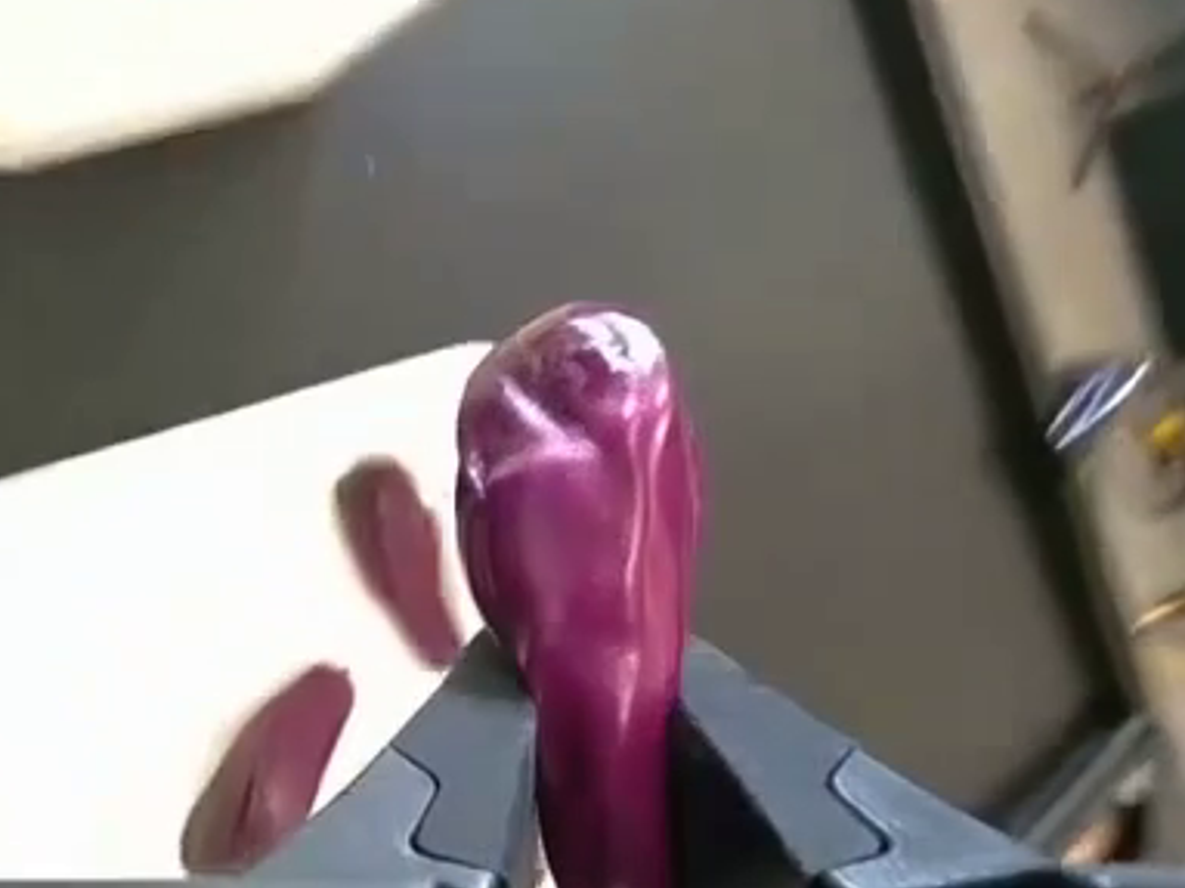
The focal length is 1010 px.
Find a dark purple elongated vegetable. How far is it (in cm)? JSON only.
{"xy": [573, 437], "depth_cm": 9.1}
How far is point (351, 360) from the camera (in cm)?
29.1
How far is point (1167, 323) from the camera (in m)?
2.68
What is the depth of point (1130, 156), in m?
2.67
